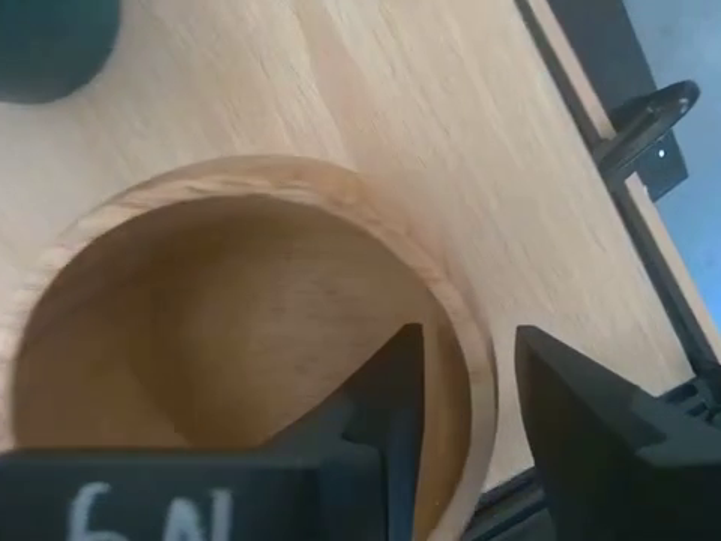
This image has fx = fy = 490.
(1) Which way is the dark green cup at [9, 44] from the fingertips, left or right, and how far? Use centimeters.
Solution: 9.9 left
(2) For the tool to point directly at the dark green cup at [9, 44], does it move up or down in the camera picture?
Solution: up
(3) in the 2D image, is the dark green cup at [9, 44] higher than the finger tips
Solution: yes
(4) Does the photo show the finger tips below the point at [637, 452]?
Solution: no
